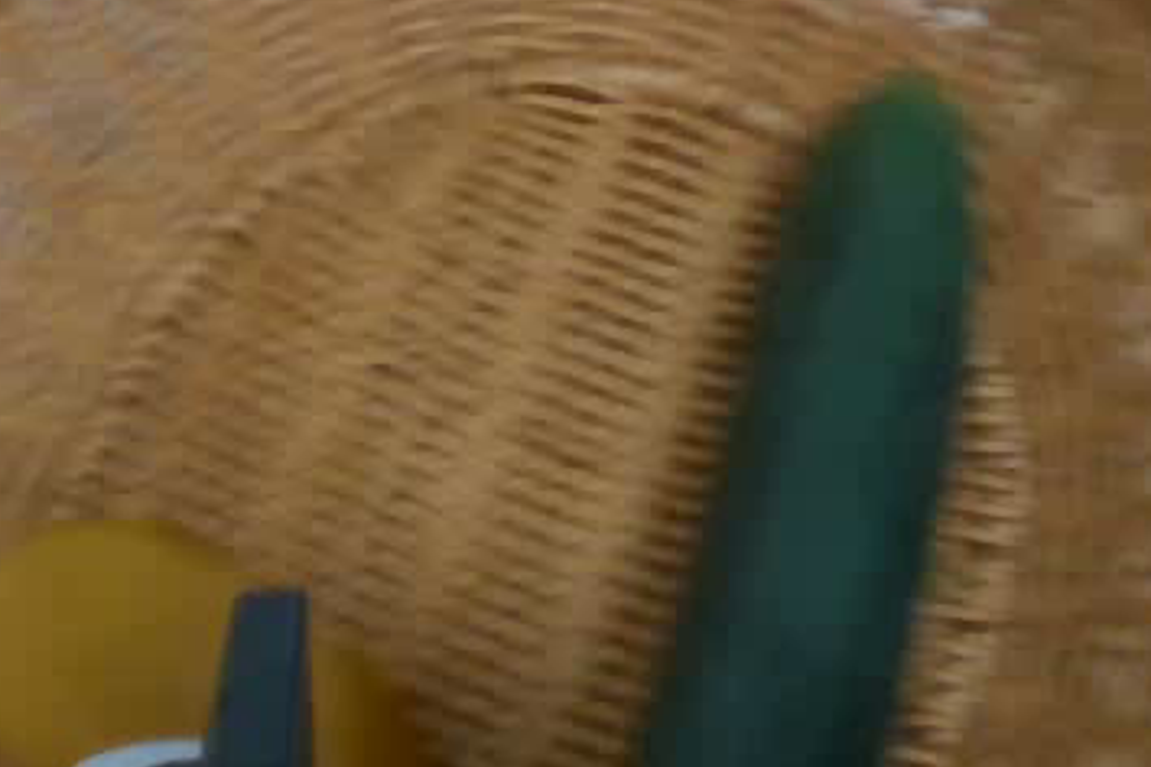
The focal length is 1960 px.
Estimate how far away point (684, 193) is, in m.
0.372
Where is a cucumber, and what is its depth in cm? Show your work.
Location: (820, 518)
Opposite edges: (714, 500), (928, 555)
Span in pixels = √((928 - 714)² + (555 - 500)²) = 221 px
Actual span ≈ 3.3 cm
Distance = focal length × actual span / span in pixels = 1960 × 3.3 / 221 = 29.3 cm
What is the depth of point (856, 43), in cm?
35.4
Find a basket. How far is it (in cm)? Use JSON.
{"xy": [352, 219], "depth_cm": 38.3}
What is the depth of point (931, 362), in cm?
31.6
